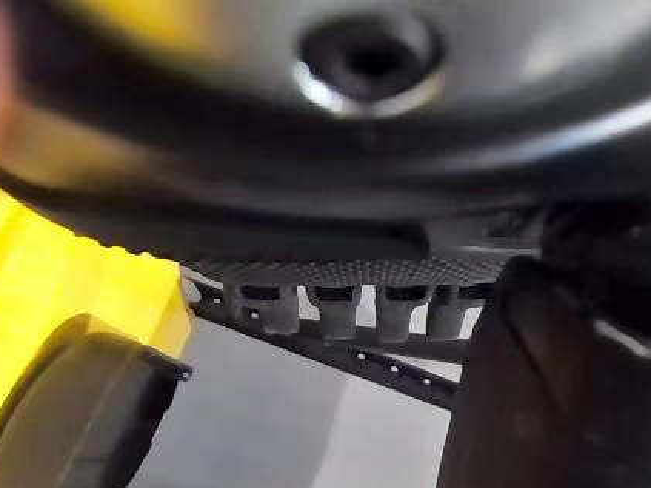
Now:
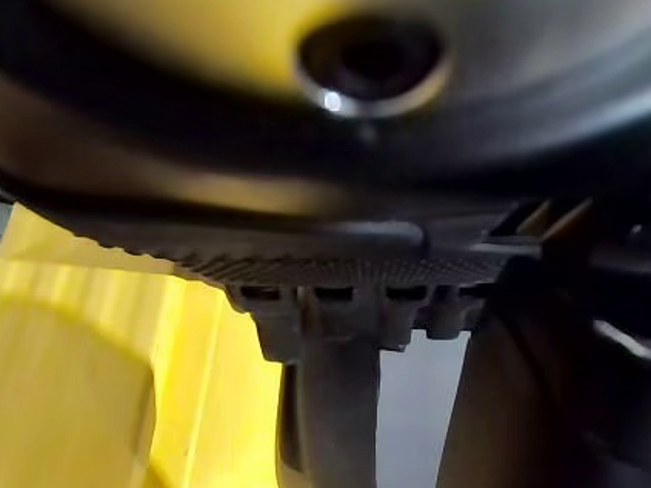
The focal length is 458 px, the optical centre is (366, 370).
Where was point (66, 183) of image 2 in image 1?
on the gripper
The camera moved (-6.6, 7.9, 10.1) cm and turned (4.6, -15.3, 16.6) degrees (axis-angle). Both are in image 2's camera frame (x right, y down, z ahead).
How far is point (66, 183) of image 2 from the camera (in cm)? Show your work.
In image 1: it moves with the camera, so can't triangulate
Depth by eye ~ 5.0 cm
